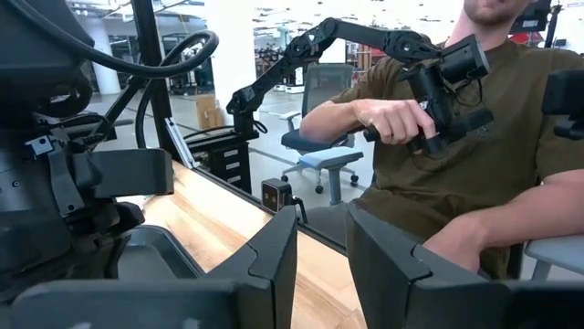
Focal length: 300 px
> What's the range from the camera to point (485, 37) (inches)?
approx. 20 inches
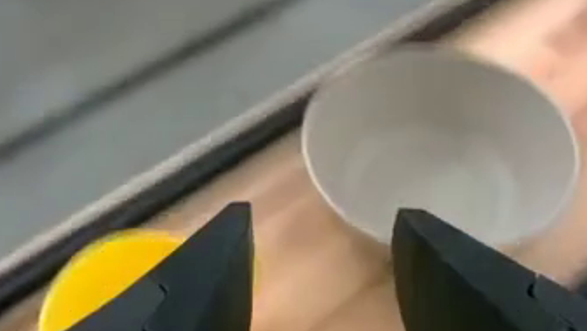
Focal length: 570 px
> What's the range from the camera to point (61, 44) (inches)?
approx. 81 inches
